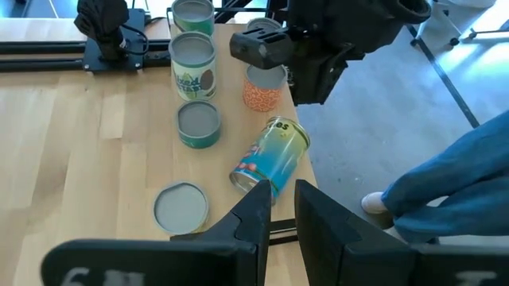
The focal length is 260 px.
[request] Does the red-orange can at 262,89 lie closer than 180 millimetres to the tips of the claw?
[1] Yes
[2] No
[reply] [2]
